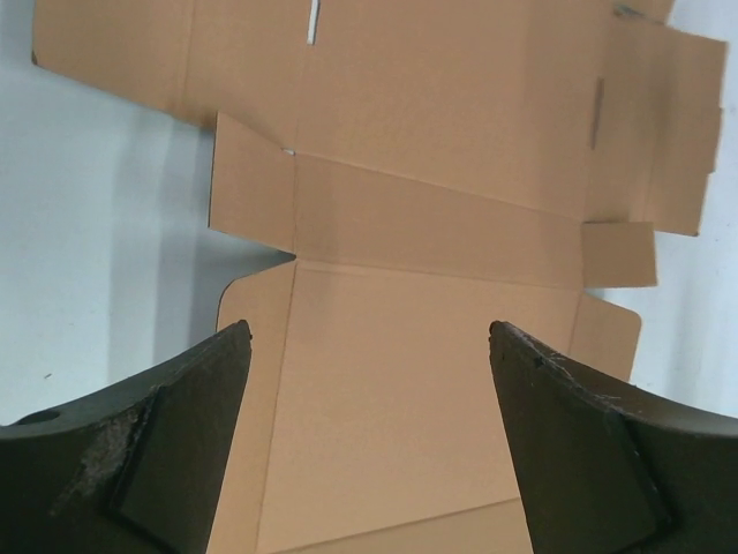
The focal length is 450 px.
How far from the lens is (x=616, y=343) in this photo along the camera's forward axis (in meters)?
0.409

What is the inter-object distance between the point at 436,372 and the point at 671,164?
1.032ft

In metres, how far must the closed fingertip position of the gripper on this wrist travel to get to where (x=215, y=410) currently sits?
0.053

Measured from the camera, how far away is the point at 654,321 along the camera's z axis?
0.440m

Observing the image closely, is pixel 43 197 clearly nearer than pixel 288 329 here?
Yes

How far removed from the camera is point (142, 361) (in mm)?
223

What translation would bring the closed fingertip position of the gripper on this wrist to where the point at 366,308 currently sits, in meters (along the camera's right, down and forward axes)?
(-0.002, 0.002, 0.133)

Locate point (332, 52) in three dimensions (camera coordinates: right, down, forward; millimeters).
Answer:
(-23, -127, 256)

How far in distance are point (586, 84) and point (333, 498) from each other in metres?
0.361

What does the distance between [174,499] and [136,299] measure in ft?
0.489

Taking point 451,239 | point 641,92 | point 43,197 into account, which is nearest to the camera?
point 43,197

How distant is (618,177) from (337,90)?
26.7 centimetres

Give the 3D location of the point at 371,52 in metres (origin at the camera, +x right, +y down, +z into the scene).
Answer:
(-0.001, -0.133, 0.268)

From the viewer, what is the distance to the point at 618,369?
412 mm

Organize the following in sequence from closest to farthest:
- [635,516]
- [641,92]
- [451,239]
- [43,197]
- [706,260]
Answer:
[635,516] → [43,197] → [451,239] → [641,92] → [706,260]

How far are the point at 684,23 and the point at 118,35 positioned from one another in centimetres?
48.9

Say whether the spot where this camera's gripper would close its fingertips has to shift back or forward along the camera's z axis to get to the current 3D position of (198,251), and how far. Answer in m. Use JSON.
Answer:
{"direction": "forward", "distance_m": 0.082}

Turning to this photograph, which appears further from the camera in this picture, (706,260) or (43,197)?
(706,260)

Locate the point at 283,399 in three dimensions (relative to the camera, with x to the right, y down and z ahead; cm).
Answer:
(-5.2, 7.2, 26.2)

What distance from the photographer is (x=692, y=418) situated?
7.2 cm

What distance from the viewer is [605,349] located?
403 mm

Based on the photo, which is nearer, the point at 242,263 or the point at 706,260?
the point at 242,263

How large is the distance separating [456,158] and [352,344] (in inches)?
5.58

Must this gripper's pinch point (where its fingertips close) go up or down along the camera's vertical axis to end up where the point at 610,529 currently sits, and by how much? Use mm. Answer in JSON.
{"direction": "down", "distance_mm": 26}

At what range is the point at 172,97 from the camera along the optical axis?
0.716 feet

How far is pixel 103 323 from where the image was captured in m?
0.214

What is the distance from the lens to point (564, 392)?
0.306 feet
